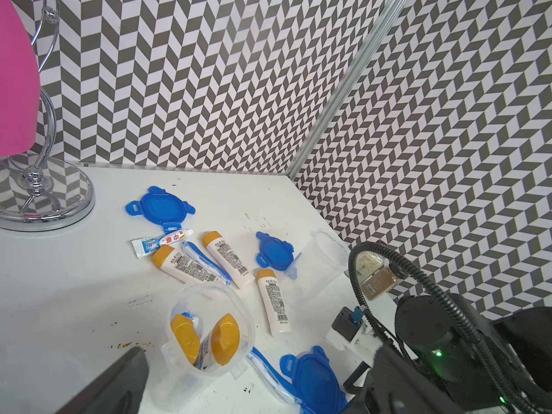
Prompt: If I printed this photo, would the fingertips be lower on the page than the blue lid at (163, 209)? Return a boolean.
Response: True

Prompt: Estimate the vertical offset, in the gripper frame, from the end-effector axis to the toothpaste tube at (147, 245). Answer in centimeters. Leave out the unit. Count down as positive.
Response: 11.6

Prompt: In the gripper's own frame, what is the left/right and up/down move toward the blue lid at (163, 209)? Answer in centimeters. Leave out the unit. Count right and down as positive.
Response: (-16.7, 9.5)

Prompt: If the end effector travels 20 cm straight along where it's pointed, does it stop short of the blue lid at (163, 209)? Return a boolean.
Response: True

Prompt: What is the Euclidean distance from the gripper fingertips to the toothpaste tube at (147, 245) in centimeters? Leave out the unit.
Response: 33.3

